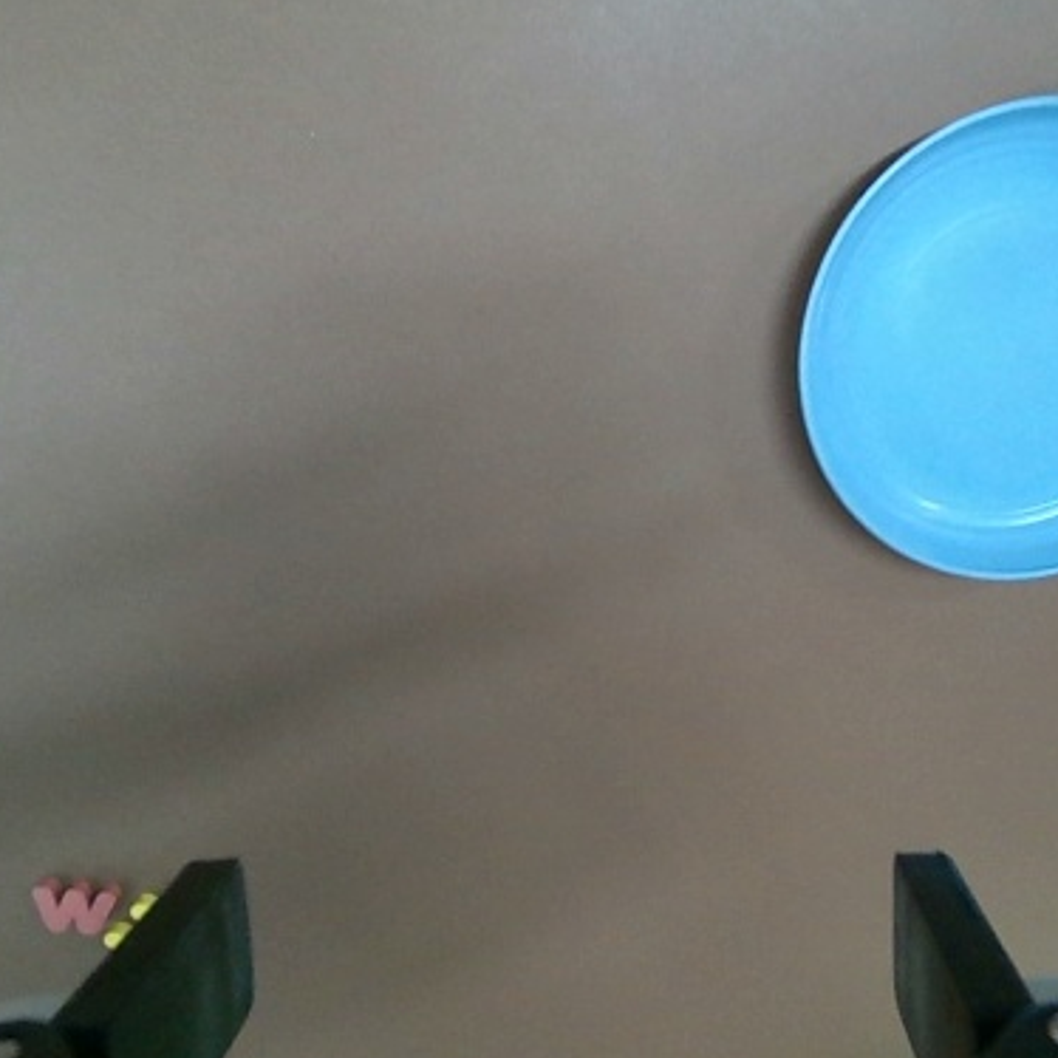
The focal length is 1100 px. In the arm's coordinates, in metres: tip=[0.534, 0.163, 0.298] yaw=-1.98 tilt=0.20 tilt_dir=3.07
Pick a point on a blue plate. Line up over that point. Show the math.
Blue plate: at (1039, 321)
Going straight down, the gripper lands at: (562, 401)
Offset right in the picture: about 0.201 m
Offset up in the picture: about 0.029 m
Picture right, in the arm's axes = (cos(yaw), sin(yaw)) = (cos(-1.98), sin(-1.98)) = (-0.398, -0.917)
Picture up, in the arm's axes = (-sin(yaw), cos(yaw)) = (0.917, -0.398)
Move = offset right * picture right + offset up * picture up = 0.201 * (-0.398, -0.917) + 0.029 * (0.917, -0.398) = (-0.053, -0.196) m
New position = tip + move = (0.534, 0.163) + (-0.053, -0.196) = (0.481, -0.033) m
Distance to move = sqrt((-0.053)^2 + (-0.196)^2) = 0.203 m
Lined up before the move (within 0.02 m)? 0.203 >= 0.02, so no
